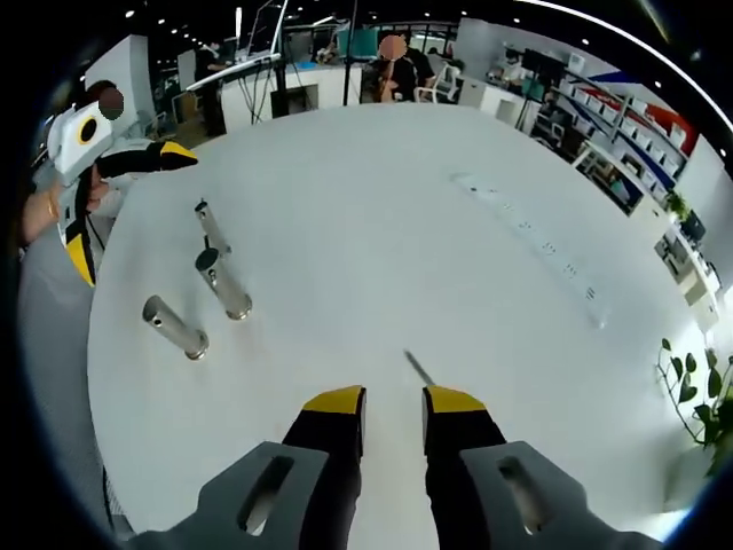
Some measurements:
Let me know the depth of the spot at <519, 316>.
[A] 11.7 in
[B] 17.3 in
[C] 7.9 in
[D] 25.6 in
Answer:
C
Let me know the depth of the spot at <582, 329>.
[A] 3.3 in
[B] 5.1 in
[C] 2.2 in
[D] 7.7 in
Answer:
D
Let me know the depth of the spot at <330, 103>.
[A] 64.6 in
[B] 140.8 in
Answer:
A
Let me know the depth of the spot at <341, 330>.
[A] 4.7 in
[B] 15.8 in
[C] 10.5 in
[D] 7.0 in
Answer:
D
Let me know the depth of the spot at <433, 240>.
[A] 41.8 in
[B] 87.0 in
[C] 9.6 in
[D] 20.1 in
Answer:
C
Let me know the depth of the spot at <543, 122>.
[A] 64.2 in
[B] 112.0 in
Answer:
B
